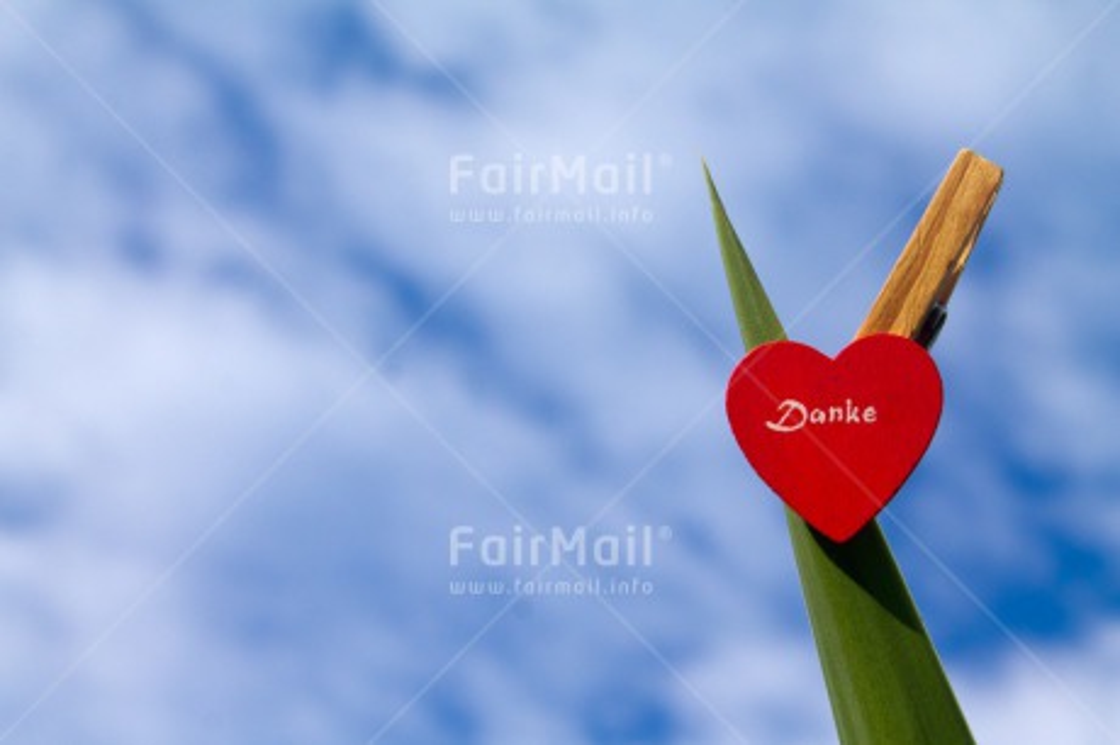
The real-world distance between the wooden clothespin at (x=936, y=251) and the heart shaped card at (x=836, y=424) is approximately 26 millimeters.
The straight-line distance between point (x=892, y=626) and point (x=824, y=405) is 40 millimeters.
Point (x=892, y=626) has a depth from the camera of 158 millimeters.
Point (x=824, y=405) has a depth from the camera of 193 millimeters.
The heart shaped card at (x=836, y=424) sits 196 millimeters from the camera.
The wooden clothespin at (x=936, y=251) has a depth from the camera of 180 millimeters.
